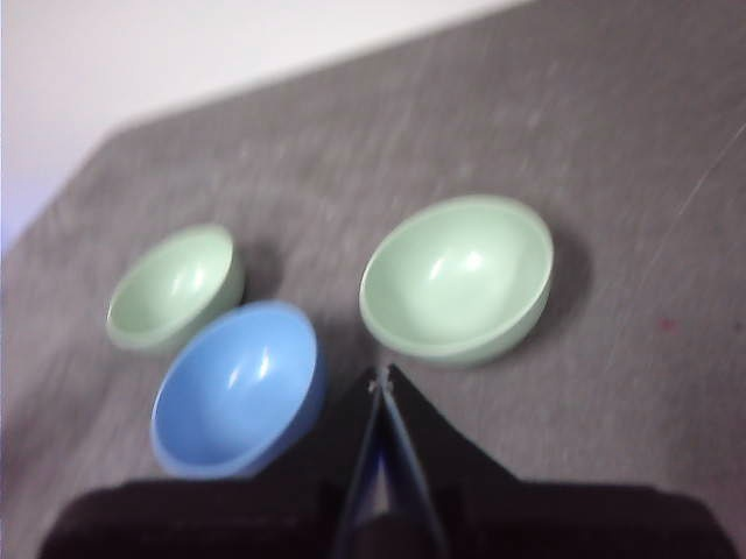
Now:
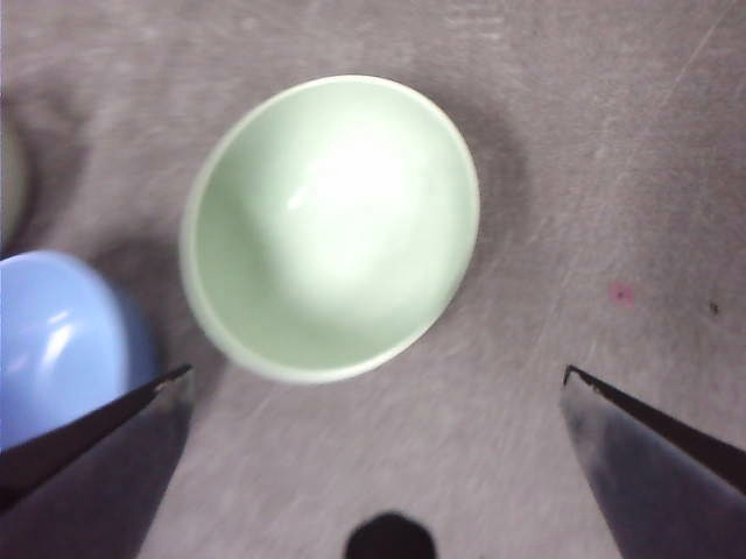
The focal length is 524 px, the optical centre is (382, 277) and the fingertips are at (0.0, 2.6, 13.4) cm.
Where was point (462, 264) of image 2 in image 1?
[540, 297]
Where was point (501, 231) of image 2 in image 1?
[574, 295]
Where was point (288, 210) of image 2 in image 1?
[422, 287]
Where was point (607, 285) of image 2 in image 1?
[656, 320]
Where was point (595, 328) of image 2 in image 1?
[650, 347]
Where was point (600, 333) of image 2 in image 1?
[655, 350]
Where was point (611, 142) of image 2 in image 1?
[646, 240]
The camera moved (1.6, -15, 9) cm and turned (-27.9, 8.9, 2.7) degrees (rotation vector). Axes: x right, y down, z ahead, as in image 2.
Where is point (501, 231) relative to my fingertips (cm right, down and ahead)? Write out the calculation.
Match in image 1: (574, 295)
Lens distortion: small
Without the rotation = (574, 295) rotated by (27.9, -8.9, -2.7) degrees = (495, 19)
Shift in y = 19 - 231 = -212 px
Pixels from centre = 19 - 277 = -258 px
Depth = (focal length * move down - pixels from centre * move ahead) / shift = (524 * (-15) - (-258) * 9) / (-212) = (-7860 - (-2322)) / (-212) = -5538 / (-212) = 26.1 cm
Right of the camera = (x - centre x) * depth / focal length = (501 - 382) * 26.1 / 524 = 5.9 cm
Down from the camera = (y - centre y) * depth / focal length = (231 - 277) * 26.1 / 524 = -2.3 cm
From the fingertips = (right, down, depth) - fingertips = (5.9, -2.3, 26.1) - (0.0, 2.6, 13.4) = (5.9, -4.9, 12.7) cm
Between the fingers? no
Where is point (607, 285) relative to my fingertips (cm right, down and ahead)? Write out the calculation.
Match in image 1: (656, 320)
Lens distortion: small
Without the rotation = (656, 320) rotated by (27.9, -8.9, -2.7) degrees = (572, 46)
Shift in y = 46 - 285 = -239 px
Pixels from centre = 46 - 277 = -231 px
Depth = (focal length * move down - pixels from centre * move ahead) / shift = (524 * (-15) - (-231) * 9) / (-239) = (-7860 - (-2079)) / (-239) = -5781 / (-239) = 24.2 cm
Right of the camera = (x - centre x) * depth / focal length = (607 - 382) * 24.2 / 524 = 10.4 cm
Down from the camera = (y - centre y) * depth / focal length = (285 - 277) * 24.2 / 524 = 0.4 cm
From the fingertips = (right, down, depth) - fingertips = (10.4, 0.4, 24.2) - (0.0, 2.6, 13.4) = (10.4, -2.2, 10.8) cm
Between the fingers? no
